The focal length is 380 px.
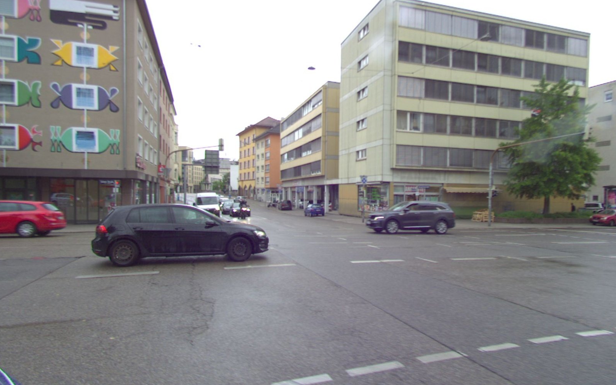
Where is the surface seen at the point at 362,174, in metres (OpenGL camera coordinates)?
(5.47, 1.73, -38.05)

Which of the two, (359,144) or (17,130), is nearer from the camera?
(17,130)

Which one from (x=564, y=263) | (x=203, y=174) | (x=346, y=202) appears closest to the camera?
(x=564, y=263)

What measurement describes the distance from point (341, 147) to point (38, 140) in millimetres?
27888

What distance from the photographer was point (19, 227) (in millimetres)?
15436

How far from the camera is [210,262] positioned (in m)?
9.42

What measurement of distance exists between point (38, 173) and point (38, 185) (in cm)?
169

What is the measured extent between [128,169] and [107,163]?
139 centimetres

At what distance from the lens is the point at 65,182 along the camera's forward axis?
86.9 feet

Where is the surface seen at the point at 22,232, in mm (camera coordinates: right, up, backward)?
(-11180, -1542, -15472)

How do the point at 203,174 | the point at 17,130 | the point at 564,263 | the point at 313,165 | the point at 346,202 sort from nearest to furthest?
the point at 564,263 → the point at 17,130 → the point at 346,202 → the point at 313,165 → the point at 203,174

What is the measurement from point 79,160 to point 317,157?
30.0m

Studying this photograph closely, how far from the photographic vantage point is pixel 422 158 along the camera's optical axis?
34615mm

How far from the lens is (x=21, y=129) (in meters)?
25.8

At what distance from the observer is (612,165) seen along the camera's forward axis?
139 feet

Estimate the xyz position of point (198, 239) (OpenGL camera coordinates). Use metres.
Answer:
(-2.62, -1.10, -9.31)

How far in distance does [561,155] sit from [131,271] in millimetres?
32031

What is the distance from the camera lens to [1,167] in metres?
25.5

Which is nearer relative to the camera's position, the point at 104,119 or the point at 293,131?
the point at 104,119

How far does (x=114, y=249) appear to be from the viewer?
28.8 ft

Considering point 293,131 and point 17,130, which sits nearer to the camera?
point 17,130

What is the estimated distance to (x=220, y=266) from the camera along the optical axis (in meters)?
9.48

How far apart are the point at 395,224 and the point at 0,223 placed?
54.9ft
